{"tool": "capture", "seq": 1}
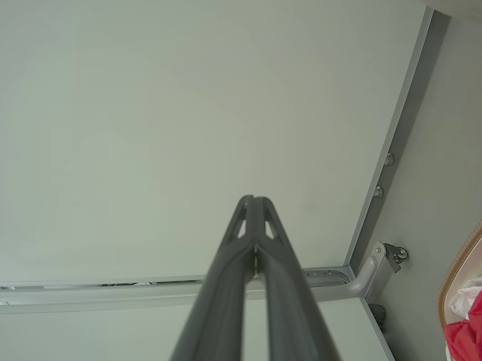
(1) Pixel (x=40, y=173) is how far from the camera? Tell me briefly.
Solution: The range from the camera to pixel (x=40, y=173) is 66.7 cm.
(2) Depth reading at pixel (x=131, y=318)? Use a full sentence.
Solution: From the viewpoint of this photo, pixel (x=131, y=318) is 73.7 cm away.
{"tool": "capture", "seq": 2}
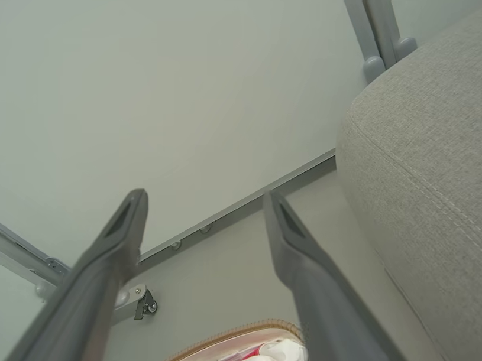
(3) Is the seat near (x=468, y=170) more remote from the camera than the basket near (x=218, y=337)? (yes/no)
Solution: No
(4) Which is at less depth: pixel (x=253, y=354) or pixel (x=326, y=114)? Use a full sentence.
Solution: Looking at pixel (x=253, y=354) and pixel (x=326, y=114), what sits nearer the lens is pixel (x=253, y=354).
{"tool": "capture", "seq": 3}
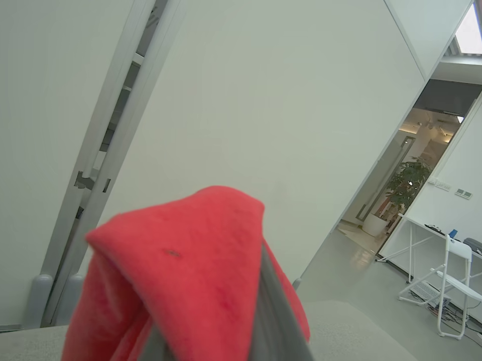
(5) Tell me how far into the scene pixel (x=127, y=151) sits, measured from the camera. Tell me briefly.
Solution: The distance between the lens and pixel (x=127, y=151) is 52.1 cm.
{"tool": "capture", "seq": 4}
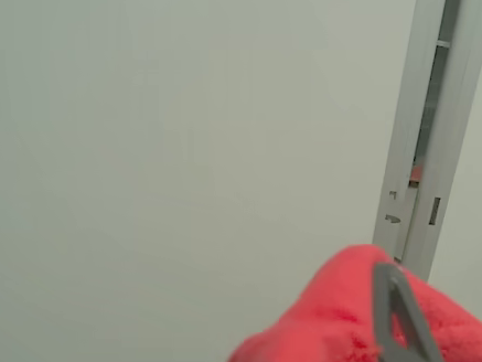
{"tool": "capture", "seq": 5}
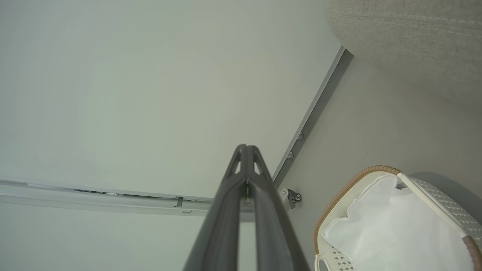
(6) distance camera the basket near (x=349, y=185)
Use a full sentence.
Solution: The photo places the basket near (x=349, y=185) at a depth of 39.9 cm.
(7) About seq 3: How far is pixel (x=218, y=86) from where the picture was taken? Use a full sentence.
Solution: From where the picture was taken, pixel (x=218, y=86) is about 57.0 cm away.
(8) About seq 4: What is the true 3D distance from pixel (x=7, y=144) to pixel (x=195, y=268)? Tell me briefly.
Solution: The Euclidean distance from pixel (x=7, y=144) to pixel (x=195, y=268) measures 23.1 cm.
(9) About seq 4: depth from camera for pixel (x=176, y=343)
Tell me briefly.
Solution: By my estimate, pixel (x=176, y=343) is 67.1 cm from the camera.
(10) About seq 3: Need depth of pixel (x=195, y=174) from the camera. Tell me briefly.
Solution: The camera depth at pixel (x=195, y=174) is 63.7 cm.
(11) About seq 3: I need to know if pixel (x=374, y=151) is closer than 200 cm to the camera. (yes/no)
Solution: Yes
